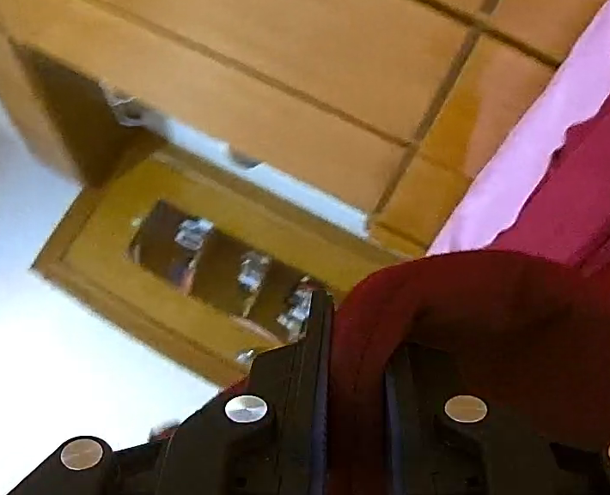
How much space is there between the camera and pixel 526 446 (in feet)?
0.23

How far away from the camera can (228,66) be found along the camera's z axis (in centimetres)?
103.3

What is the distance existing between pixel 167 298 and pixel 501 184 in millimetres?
2048

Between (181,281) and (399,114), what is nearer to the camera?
(399,114)

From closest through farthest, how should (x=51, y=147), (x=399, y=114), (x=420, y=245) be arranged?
(x=399, y=114) → (x=420, y=245) → (x=51, y=147)

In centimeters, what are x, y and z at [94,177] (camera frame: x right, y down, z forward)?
(-106.3, -32.8, 249.4)

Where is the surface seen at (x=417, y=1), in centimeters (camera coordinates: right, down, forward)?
(16.0, -35.2, 68.4)

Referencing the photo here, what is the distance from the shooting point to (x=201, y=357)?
2.42m

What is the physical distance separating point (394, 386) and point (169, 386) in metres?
2.47

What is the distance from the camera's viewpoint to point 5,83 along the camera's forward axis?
71.24 inches

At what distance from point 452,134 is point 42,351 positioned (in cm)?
227.3

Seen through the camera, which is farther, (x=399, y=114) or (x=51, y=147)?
(x=51, y=147)

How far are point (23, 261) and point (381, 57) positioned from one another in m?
2.33

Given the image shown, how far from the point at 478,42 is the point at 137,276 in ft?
7.03

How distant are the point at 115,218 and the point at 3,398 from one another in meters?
1.12

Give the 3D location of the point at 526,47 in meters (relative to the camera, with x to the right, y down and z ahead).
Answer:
(0.313, -0.279, 0.661)

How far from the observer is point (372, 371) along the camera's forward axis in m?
0.10

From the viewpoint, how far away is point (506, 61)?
70.3 centimetres

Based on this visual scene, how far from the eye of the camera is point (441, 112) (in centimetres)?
86.9

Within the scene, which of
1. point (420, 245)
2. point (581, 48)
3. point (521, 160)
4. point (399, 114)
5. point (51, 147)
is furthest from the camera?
point (51, 147)

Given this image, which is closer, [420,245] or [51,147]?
[420,245]

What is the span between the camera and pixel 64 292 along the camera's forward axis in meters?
2.45

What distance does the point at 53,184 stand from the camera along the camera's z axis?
2.60m
